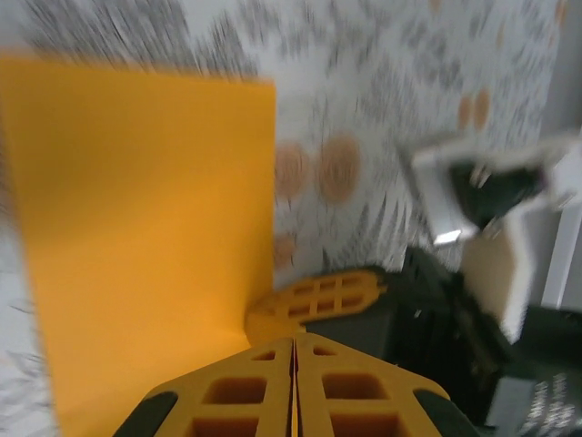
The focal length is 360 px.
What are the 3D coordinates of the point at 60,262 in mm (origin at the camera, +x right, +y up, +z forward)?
(-71, -14, 111)

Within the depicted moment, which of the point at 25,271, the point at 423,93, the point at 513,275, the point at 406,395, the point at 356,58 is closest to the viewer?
the point at 406,395

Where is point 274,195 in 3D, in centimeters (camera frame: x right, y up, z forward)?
(-0.6, 1.1, 16.9)

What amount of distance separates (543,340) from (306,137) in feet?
0.43

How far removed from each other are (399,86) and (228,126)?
0.440 feet

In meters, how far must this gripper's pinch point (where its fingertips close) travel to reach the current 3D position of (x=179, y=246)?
0.07

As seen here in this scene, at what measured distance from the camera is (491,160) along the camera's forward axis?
0.394ft

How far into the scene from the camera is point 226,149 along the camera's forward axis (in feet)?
0.48

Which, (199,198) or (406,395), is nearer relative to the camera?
(406,395)

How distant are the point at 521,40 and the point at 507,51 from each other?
0.04 meters

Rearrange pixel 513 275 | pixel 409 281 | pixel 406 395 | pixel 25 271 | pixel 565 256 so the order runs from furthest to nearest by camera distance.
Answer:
pixel 565 256 → pixel 409 281 → pixel 513 275 → pixel 25 271 → pixel 406 395

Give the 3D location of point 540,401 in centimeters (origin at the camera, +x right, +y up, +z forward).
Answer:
(9.1, -6.5, 12.7)

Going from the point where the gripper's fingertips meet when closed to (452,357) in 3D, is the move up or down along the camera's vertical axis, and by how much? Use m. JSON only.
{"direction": "down", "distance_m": 0.018}

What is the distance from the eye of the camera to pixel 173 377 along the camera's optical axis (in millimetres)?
150

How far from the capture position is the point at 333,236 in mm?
209

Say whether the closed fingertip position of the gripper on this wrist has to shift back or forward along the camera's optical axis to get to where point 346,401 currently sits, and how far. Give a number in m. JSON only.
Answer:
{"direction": "back", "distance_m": 0.034}

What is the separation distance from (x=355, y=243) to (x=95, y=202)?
155mm

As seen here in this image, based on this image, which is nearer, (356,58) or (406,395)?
(406,395)

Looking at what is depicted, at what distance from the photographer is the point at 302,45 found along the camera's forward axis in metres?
0.16

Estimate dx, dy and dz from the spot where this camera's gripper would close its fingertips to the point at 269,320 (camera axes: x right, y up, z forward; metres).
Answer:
(-0.010, -0.010, 0.065)

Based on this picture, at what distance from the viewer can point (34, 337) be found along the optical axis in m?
0.11

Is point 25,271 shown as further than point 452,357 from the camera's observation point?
No

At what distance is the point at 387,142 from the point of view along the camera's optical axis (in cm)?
22.9

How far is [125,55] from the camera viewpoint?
112 millimetres

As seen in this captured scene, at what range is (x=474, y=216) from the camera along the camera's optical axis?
0.13 meters

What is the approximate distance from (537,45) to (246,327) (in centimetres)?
47.5

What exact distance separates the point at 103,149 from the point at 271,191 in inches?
2.97
